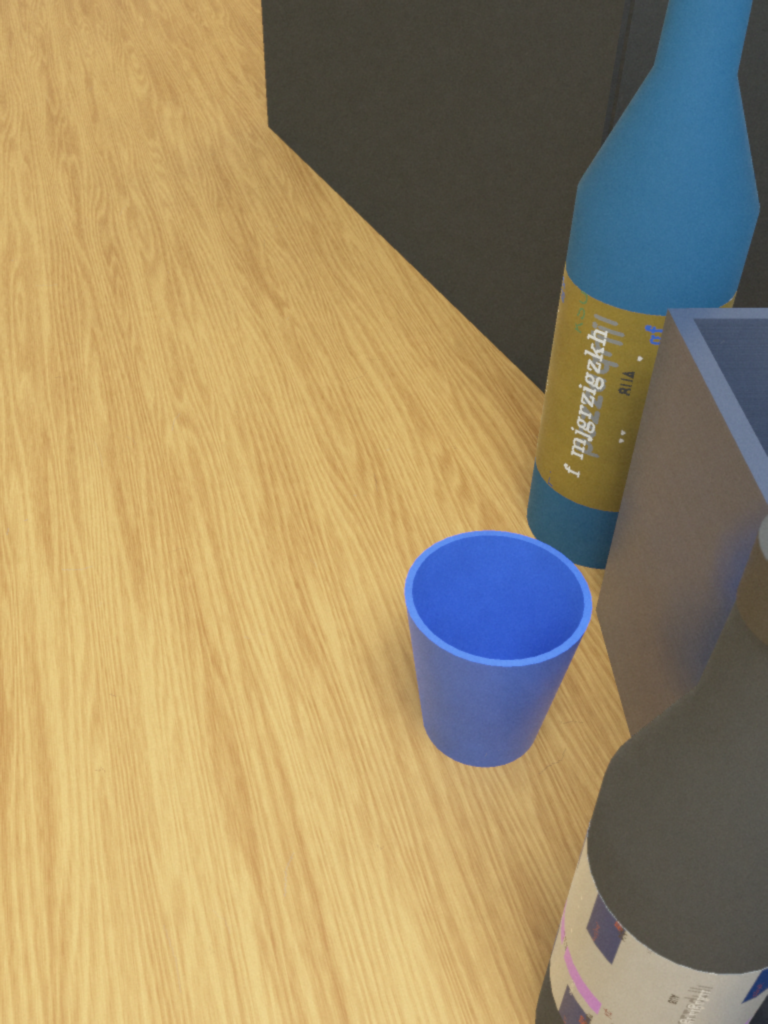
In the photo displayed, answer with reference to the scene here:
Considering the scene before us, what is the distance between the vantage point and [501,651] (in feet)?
1.47

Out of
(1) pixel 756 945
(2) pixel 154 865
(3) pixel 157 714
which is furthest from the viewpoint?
(3) pixel 157 714

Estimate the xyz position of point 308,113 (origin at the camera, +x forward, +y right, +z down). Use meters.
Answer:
(0.866, -0.066, -0.349)

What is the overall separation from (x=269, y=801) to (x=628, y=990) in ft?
0.60

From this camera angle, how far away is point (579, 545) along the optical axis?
0.51 metres

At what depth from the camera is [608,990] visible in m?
0.27

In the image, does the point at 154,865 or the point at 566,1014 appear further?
the point at 154,865

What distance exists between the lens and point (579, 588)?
0.39 meters

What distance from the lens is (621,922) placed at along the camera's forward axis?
252mm

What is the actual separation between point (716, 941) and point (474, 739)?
0.18m

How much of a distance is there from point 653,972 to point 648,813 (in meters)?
0.05

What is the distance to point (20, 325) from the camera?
68.3cm

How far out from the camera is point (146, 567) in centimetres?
50.9

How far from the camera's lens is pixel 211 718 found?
0.44 m

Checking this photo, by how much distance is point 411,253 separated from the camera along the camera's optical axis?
0.76m

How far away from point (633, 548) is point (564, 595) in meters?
0.04

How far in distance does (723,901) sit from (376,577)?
0.30 metres

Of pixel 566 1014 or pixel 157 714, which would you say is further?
pixel 157 714

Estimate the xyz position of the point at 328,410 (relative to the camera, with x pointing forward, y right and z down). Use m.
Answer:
(0.616, -0.035, -0.063)

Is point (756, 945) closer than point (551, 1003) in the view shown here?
Yes

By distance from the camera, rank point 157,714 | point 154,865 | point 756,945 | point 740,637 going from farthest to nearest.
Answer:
1. point 157,714
2. point 154,865
3. point 756,945
4. point 740,637

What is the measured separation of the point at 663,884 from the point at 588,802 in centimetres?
18.2

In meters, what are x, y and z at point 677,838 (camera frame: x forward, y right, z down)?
(0.228, 0.068, 0.075)
